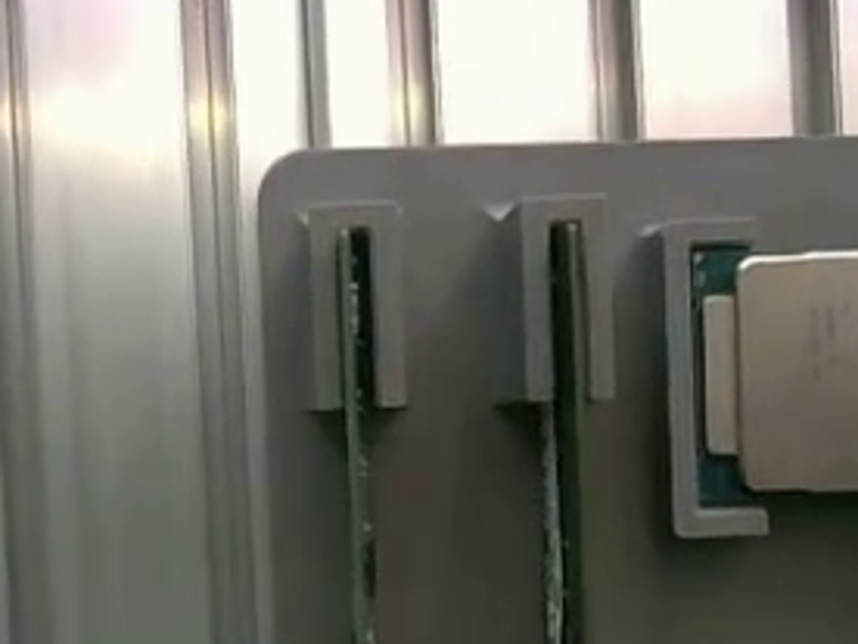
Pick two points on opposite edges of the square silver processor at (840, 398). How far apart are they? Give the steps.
Physical size ≈ 4.3 cm
Opposite edges: (840, 253), (840, 490)
Size in pixels = 490 - 253 = 237 px
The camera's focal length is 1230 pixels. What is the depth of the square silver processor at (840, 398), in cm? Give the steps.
Depth = focal length × physical size / size in pixels = 1230 × 4.3 / 237 = 22.3 cm
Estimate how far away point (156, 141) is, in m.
0.24
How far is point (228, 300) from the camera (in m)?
0.24
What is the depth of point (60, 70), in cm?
23.6
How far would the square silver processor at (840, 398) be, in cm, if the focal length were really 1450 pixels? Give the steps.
Depth = focal length × physical size / size in pixels = 1450 × 4.3 / 237 = 26.3 cm
